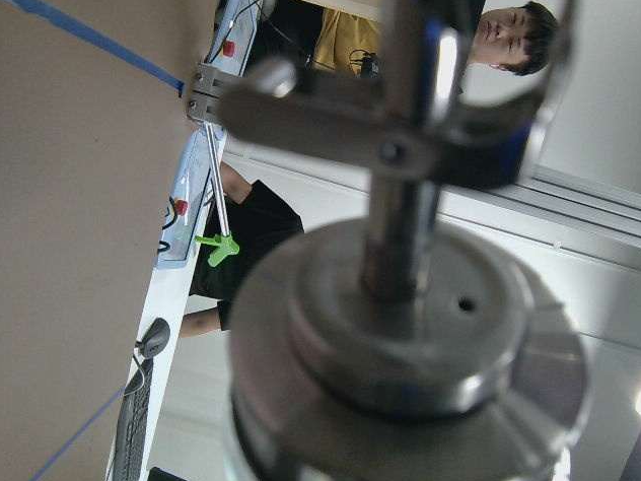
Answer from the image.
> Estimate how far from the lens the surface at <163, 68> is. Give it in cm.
roughly 46.8 cm
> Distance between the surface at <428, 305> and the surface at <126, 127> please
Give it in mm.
roughly 389 mm
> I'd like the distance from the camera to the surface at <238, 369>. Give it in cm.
roughly 11.6 cm
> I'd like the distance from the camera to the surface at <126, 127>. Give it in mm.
roughly 427 mm
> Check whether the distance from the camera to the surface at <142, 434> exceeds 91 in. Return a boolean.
false
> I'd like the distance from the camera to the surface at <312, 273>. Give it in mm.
roughly 126 mm
